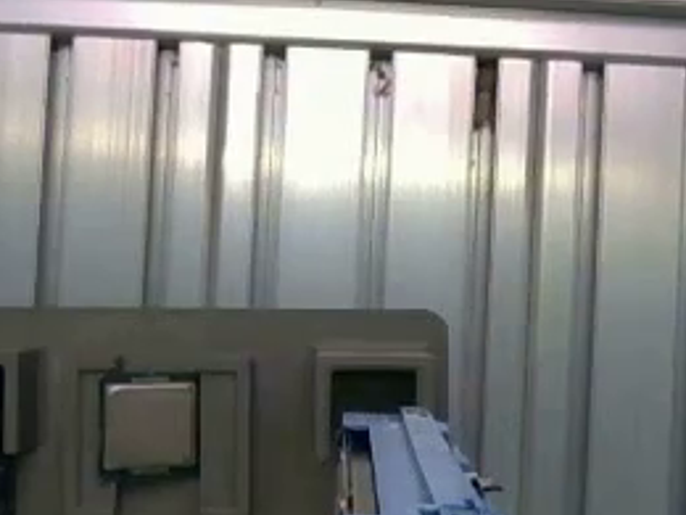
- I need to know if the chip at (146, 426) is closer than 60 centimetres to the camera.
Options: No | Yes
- Yes
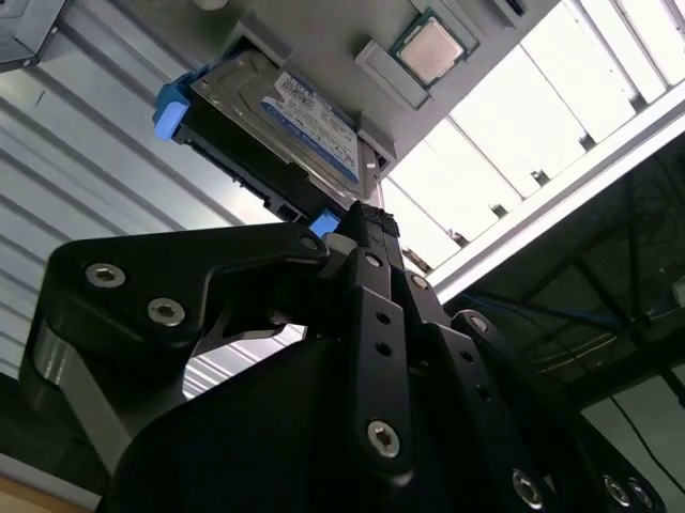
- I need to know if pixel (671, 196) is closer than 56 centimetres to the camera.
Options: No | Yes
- No
